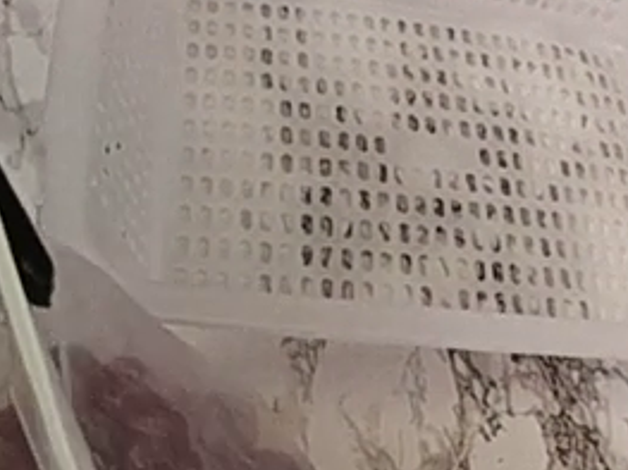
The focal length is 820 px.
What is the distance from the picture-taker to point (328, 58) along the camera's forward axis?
434mm

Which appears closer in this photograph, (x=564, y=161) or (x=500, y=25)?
(x=564, y=161)

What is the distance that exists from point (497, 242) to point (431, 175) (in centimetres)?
4.7

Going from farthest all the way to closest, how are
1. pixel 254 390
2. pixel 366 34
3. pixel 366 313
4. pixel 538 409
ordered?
pixel 366 34, pixel 538 409, pixel 254 390, pixel 366 313

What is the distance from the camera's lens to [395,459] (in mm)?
354

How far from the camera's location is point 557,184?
43.0cm

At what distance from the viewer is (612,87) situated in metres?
0.472

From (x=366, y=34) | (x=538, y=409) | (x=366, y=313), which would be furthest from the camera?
(x=366, y=34)

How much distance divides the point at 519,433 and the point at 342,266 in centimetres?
11.4

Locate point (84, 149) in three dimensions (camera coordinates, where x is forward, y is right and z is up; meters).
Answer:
(0.268, -0.076, 0.030)

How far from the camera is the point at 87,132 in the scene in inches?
10.73

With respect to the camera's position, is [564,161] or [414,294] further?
[564,161]

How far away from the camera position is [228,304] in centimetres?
25.9

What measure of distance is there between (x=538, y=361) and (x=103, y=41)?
0.810 feet

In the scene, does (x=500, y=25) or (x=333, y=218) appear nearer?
(x=333, y=218)

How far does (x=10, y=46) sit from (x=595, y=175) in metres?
0.322

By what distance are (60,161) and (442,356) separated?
20.1 cm

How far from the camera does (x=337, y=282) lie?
1.245ft

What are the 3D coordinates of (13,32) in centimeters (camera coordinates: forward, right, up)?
(41.2, -15.7, 11.1)

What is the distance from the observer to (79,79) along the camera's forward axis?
0.282 metres

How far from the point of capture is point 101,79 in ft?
0.954

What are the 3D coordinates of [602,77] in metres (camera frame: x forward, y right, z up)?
(0.473, 0.175, 0.095)

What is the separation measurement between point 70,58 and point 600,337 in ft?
0.702
